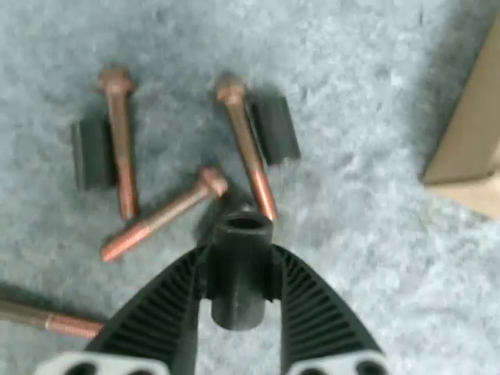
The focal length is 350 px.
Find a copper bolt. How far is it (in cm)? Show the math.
Location: (211, 185)
Endpoints: (110, 260), (221, 174)
Size in pixels = sqrt((221 - 110)^2 + (260 - 174)^2) = 140 px
True size ≈ 7.2 cm
Depth = focal length * true size / size in pixels = 350 * 7.2 / 140 = 18.0 cm
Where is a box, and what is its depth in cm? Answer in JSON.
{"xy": [462, 173], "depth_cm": 15.7}
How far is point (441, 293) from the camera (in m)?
0.188
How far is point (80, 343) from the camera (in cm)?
18.3
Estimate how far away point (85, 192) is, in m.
0.187
